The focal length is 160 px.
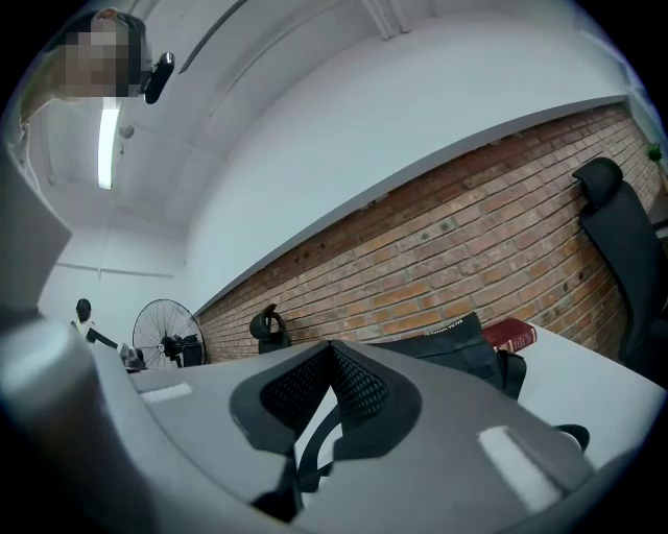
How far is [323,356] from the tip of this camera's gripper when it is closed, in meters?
0.013

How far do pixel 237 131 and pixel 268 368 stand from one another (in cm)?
220.5

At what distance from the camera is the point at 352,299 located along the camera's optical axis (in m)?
0.683

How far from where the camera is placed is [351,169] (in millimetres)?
589

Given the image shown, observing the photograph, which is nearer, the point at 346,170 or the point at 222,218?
the point at 346,170

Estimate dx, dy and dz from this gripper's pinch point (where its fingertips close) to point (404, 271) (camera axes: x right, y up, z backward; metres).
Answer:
(0.281, 0.025, -0.475)

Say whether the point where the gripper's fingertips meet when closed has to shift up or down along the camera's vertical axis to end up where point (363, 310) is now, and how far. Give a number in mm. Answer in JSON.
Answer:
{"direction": "down", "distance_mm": 143}

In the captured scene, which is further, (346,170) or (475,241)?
(346,170)

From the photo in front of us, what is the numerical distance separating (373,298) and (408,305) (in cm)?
14.5

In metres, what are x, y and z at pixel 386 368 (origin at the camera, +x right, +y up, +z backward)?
(0.027, -0.053, -0.069)

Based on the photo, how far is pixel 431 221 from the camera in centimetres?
54.2

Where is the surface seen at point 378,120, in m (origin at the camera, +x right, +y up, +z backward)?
(0.197, 0.646, -0.542)

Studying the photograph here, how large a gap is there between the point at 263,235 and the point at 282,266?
220 millimetres

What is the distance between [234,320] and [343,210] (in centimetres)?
132.6

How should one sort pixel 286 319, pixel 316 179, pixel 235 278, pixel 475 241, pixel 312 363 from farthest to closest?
1. pixel 235 278
2. pixel 286 319
3. pixel 316 179
4. pixel 475 241
5. pixel 312 363

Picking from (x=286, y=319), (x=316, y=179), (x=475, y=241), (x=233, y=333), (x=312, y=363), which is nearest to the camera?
(x=312, y=363)

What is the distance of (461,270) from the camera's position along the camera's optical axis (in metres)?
0.471

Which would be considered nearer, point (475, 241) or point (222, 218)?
point (475, 241)

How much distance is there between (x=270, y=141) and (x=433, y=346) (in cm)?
149.1

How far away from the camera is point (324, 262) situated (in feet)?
2.570

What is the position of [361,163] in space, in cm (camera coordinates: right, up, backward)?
(11.1, 41.0, -56.6)

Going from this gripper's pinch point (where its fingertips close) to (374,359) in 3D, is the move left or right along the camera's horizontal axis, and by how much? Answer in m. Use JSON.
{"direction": "right", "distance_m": 0.029}

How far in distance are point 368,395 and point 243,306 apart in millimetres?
1341

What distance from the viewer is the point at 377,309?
0.620 m

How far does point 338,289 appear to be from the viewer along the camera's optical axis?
725mm

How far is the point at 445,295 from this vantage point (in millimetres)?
494

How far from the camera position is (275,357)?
0.261ft
